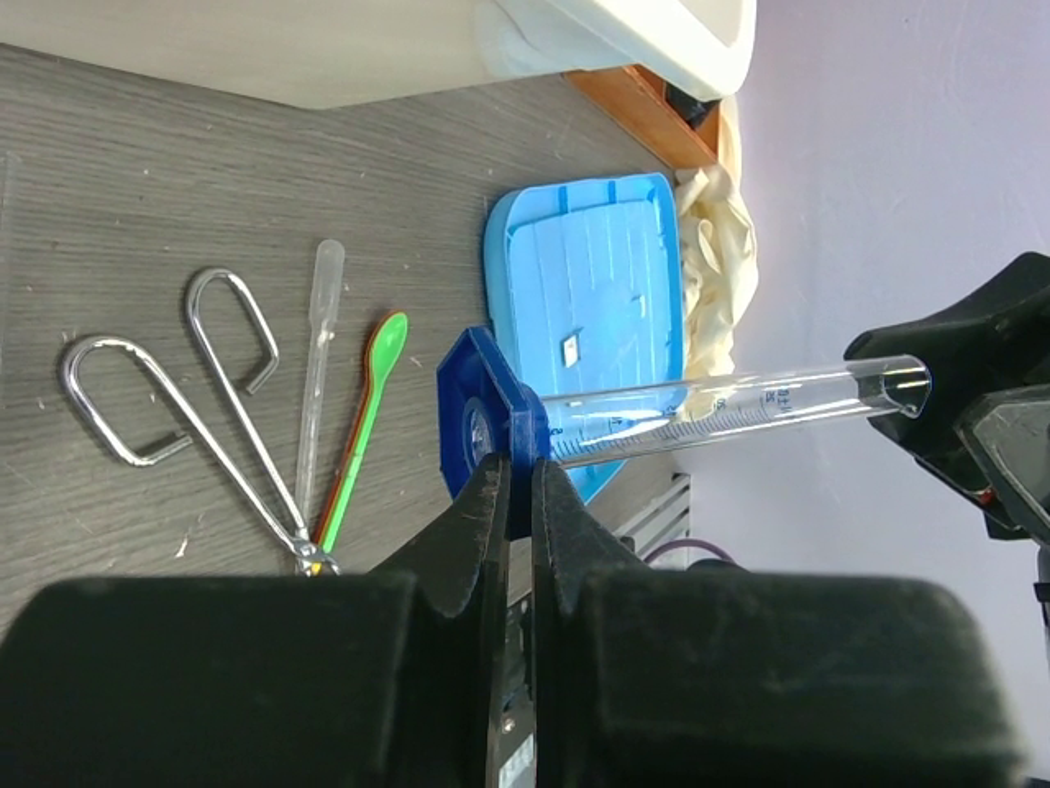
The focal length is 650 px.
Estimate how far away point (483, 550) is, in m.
0.090
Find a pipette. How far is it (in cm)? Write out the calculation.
Location: (330, 253)
Opposite edges: (300, 513), (332, 239)
Size in the image = √((332 - 300)² + (513 - 239)²) = 276 px
True size ≈ 12.2 cm
Distance from the camera = focal length × true size / size in the image = 650 × 12.2 / 276 = 28.7 cm
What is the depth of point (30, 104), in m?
0.191
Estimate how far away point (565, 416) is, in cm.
16.4
